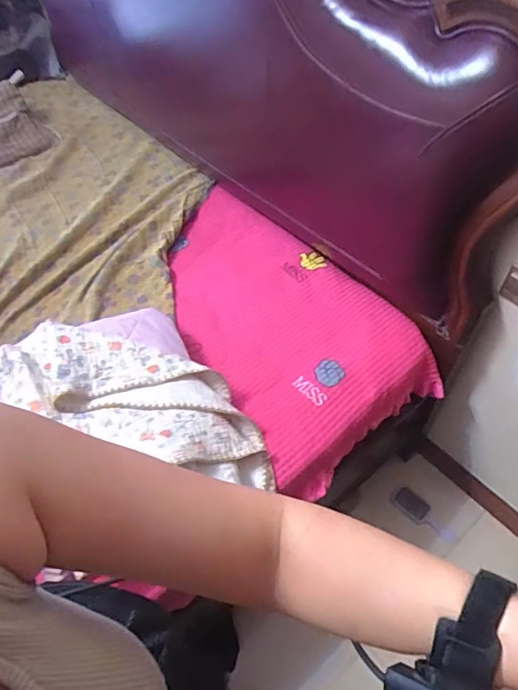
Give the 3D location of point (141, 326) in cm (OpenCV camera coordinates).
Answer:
(-24.9, -3.8, 107.6)

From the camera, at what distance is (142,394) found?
0.940m

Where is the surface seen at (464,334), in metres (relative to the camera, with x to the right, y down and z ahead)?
(0.452, -0.022, 1.116)

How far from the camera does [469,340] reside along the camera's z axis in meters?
1.139

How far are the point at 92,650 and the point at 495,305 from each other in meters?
0.995

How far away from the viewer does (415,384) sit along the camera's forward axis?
1202mm

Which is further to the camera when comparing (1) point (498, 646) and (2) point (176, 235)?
(2) point (176, 235)

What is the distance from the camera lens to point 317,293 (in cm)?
125.2

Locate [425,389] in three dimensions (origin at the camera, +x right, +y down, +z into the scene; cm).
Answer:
(39.5, 10.6, 120.2)

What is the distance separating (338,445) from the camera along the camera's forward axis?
3.378 ft

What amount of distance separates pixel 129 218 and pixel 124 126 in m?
0.445

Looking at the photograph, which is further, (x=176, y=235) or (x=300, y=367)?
(x=176, y=235)

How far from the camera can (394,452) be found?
57.87 inches

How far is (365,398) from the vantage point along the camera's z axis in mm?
1065

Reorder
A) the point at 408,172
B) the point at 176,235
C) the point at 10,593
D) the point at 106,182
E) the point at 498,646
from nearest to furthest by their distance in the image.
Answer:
the point at 10,593
the point at 498,646
the point at 408,172
the point at 176,235
the point at 106,182

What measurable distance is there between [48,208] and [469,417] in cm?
127.1

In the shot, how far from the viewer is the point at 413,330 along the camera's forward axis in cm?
119.6

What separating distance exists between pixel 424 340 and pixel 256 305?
0.405 metres

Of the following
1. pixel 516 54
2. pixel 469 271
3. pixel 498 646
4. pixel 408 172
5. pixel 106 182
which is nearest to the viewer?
pixel 498 646

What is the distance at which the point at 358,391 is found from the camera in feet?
3.521

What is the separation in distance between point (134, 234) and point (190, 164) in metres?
0.323

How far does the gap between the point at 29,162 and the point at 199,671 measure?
1447 millimetres
